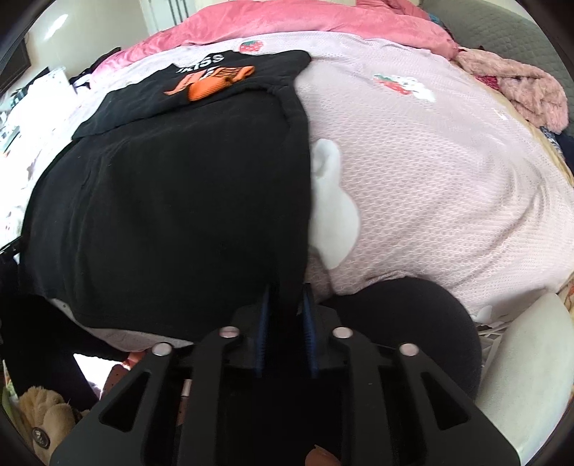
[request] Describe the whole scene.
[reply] A black piece of clothing is spread out on a bed with a pale pink cover that has a strawberry pattern. A brighter pink blanket lies across the far side, and a fluffy pink item sits to the right. Dark gripper parts with metal screws show at the bottom.
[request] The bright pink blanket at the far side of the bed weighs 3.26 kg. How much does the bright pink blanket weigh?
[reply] The bright pink blanket weighs 3.26 kg.
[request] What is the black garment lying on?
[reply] The black garment is lying on a bed with a pale pink patterned cover.
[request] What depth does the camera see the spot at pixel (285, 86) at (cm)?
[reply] 18.3 centimeters.
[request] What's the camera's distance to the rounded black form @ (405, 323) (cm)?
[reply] 9.6 centimeters.
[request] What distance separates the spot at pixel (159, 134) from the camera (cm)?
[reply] 16.8 centimeters.
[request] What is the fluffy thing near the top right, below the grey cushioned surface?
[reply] A bunched-up pink fluffy fabric
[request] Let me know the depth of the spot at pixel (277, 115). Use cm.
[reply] 16.1 centimeters.
